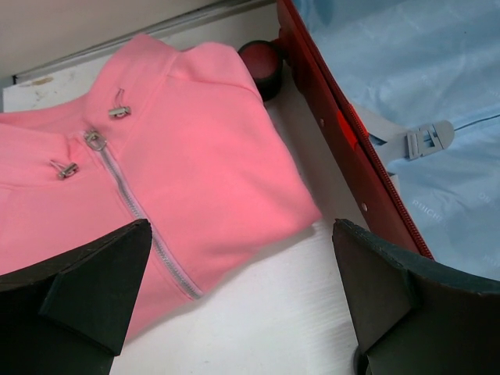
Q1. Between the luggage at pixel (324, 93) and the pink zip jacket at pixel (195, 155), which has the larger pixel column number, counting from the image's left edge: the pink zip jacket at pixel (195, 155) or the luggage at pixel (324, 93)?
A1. the luggage

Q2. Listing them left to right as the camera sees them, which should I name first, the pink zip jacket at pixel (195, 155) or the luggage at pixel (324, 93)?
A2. the pink zip jacket

